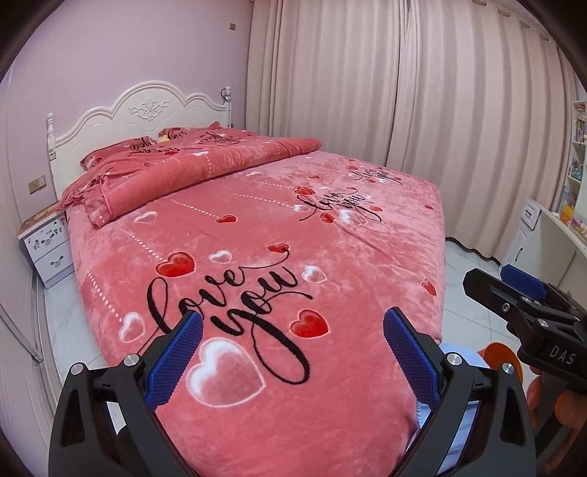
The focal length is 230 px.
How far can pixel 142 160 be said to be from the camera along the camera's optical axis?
915 millimetres

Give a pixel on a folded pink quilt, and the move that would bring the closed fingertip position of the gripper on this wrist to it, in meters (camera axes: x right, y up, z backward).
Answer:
(183, 164), offset (-0.447, 0.396, -0.678)

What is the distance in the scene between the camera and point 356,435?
191mm

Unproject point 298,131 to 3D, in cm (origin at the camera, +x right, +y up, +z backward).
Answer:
(7.3, 118.6, -199.4)

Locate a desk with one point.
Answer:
(550, 235)

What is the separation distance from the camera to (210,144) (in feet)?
4.307

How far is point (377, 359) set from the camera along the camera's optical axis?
283mm

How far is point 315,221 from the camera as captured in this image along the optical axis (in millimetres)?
643

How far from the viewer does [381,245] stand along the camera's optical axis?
1.804ft

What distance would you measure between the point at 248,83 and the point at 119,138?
151.3cm

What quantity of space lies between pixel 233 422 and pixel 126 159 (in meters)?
1.268

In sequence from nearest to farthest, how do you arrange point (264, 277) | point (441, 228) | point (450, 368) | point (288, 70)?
1. point (450, 368)
2. point (264, 277)
3. point (441, 228)
4. point (288, 70)

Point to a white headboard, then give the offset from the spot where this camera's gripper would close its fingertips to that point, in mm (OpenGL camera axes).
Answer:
[146, 106], offset (-1240, 1290, -1204)

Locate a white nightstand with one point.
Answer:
(47, 245)

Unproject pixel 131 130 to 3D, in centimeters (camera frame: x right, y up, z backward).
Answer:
(-133.9, 102.6, -133.3)

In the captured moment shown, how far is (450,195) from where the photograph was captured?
1505 mm

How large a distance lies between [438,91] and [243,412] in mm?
2079

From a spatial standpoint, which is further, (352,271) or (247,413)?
(352,271)

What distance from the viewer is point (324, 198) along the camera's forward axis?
2.661 ft

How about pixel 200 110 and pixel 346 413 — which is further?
pixel 200 110

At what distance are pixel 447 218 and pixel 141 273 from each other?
6.879ft
